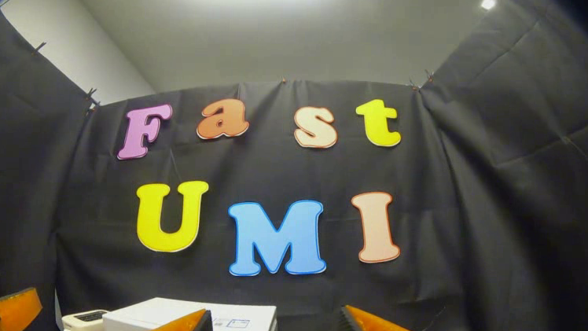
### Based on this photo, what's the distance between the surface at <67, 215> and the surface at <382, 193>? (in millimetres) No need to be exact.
Straight line: 1390 mm.

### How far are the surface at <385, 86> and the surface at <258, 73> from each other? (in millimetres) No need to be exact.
1591 mm or so.

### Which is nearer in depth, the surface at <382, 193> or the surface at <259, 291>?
I'd say the surface at <259, 291>.

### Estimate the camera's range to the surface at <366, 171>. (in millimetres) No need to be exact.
987 mm from the camera.

